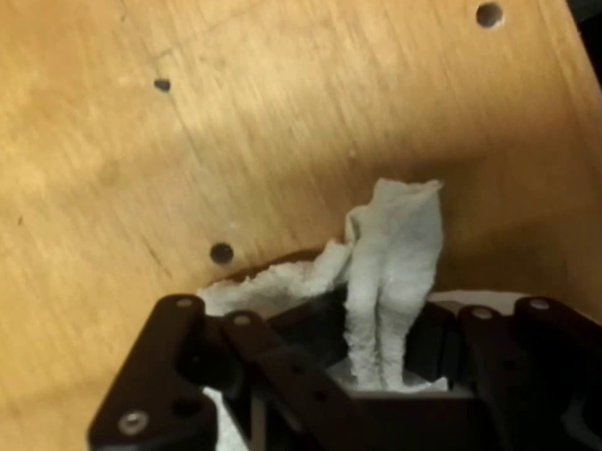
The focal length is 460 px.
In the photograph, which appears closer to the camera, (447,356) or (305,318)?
(447,356)

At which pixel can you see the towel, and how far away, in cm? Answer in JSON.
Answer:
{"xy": [397, 238], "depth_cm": 15.6}

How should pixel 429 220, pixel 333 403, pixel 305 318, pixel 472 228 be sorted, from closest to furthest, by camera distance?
pixel 333 403 → pixel 305 318 → pixel 429 220 → pixel 472 228

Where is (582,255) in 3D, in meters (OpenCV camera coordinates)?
(0.106, 0.011, 0.182)

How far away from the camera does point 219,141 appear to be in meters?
0.177

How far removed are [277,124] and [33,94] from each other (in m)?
0.097

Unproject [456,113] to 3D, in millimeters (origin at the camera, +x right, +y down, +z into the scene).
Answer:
(57, -41, 175)

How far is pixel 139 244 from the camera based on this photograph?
18.2 centimetres

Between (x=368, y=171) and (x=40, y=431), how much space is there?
0.179 meters

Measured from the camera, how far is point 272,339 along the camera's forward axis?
4.42 inches

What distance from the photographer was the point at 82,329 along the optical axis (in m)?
0.187

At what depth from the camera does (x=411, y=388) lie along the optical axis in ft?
0.364

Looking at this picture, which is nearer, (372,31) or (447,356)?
(447,356)

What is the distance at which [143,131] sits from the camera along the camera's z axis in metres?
0.176

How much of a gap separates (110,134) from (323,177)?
8.5 centimetres

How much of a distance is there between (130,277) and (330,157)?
94mm

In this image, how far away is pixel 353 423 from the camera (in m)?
0.078

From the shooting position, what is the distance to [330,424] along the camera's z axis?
83 millimetres
